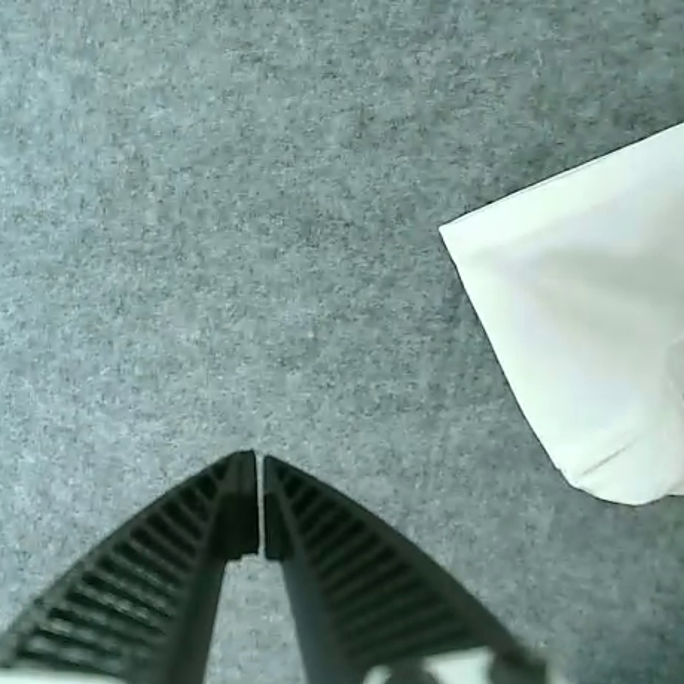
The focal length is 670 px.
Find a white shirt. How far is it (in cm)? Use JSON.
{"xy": [623, 329], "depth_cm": 24.0}
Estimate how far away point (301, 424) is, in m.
0.283
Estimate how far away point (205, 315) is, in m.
0.293
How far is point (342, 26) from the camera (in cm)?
28.1
